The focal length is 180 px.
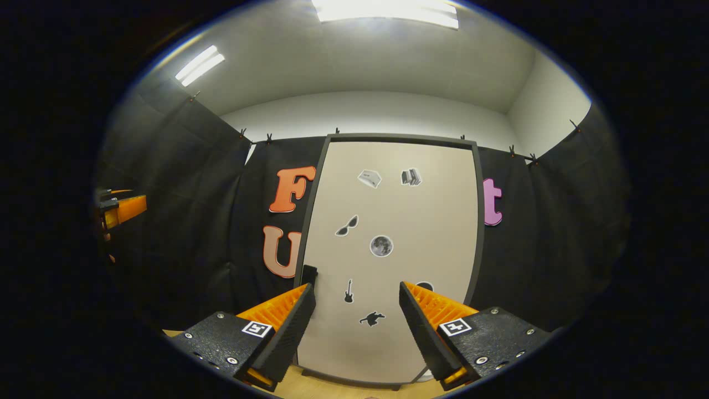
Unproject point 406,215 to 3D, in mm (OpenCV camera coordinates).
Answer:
(105, 27, 351)

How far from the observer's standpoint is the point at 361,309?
1.016ft

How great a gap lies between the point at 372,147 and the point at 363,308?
0.412 metres

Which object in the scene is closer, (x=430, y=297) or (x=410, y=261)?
(x=430, y=297)

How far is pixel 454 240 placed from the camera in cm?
31.3

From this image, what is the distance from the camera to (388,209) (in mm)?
361

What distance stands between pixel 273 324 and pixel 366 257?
283 millimetres

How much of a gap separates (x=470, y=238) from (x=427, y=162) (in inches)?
8.27

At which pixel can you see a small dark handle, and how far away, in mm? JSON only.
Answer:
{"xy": [308, 275], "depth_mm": 340}

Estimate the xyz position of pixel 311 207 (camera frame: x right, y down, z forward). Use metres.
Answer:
(-0.099, 0.010, 0.389)

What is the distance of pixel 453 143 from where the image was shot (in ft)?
1.181

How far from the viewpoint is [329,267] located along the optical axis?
346mm

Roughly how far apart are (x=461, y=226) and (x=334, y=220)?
26.7 centimetres

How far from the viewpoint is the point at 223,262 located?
0.672 m

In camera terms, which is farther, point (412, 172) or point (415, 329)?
point (412, 172)

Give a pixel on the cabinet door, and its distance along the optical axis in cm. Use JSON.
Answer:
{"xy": [390, 255], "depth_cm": 33.5}

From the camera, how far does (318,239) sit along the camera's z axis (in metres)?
0.365

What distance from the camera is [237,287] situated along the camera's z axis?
65.3 cm
